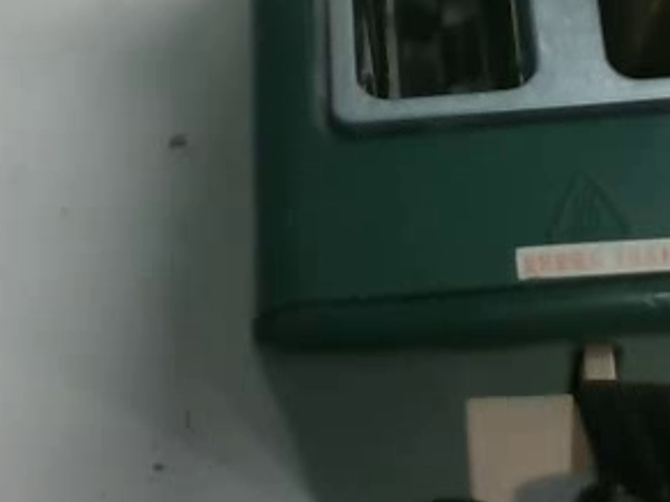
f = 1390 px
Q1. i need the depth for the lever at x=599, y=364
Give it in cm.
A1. Seen from the camera, the lever at x=599, y=364 lies at a depth of 25.2 centimeters.

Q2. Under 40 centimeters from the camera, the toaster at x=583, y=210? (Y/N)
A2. Y.

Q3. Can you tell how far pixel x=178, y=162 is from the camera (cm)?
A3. In camera coordinates, pixel x=178, y=162 has a depth of 45.0 centimeters.

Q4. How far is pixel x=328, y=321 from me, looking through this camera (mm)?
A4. From the viewpoint of this photo, pixel x=328, y=321 is 248 millimeters away.

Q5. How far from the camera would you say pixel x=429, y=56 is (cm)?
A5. The camera is separated from pixel x=429, y=56 by 35.5 centimeters.

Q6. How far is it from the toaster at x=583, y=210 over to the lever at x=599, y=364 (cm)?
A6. Measured point to point, the toaster at x=583, y=210 and the lever at x=599, y=364 are 2.9 centimeters apart.

